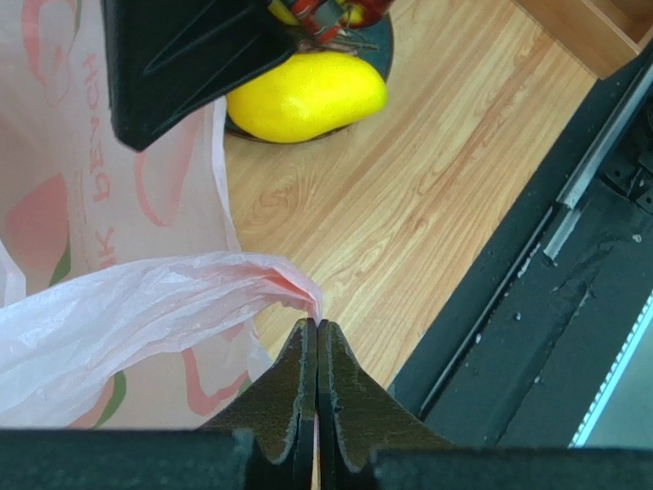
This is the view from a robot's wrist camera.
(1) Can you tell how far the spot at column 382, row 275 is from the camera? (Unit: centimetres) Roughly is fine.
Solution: 45 cm
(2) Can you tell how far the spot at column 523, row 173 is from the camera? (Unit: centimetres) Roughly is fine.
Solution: 50 cm
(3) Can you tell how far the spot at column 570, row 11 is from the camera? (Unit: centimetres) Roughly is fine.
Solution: 52 cm
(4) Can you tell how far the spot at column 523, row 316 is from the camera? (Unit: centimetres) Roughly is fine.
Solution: 47 cm
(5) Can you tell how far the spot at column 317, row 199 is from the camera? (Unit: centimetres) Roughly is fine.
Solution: 45 cm
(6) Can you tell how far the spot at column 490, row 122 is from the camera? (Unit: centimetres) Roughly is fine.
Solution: 51 cm
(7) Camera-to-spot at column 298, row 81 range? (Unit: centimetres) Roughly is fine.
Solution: 39 cm
